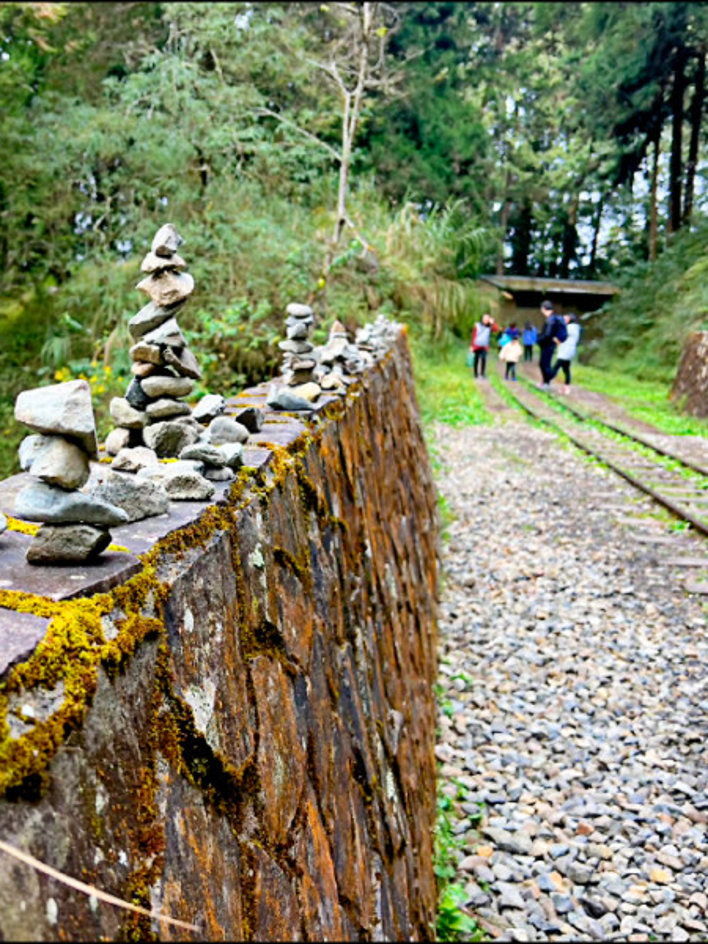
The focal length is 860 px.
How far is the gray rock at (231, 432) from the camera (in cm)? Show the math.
Edge pixels: (207, 433), (250, 433)
Physical size ≈ 14.6 cm
Size in pixels = 250 − 207 = 43 px
Depth = focal length × physical size / size in pixels = 860 × 14.6 / 43 = 292.0 cm
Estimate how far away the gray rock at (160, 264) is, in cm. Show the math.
Edge pixels: (140, 268), (186, 263)
Physical size ≈ 15.9 cm
Size in pixels = √((186 − 140)² + (268 − 263)²) = 46 px
Depth = focal length × physical size / size in pixels = 860 × 15.9 / 46 = 297.3 cm
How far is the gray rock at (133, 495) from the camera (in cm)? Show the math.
Edge pixels: (97, 470), (160, 515)
Physical size ≈ 18.2 cm
Size in pixels = √((160 − 97)² + (515 − 470)²) = 77 px
Depth = focal length × physical size / size in pixels = 860 × 18.2 / 77 = 203.3 cm
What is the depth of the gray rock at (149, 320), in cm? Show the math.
Edge pixels: (132, 337), (174, 308)
Physical size ≈ 17.9 cm
Size in pixels = √((174 − 132)² + (337 − 308)²) = 51 px
Depth = focal length × physical size / size in pixels = 860 × 17.9 / 51 = 301.8 cm
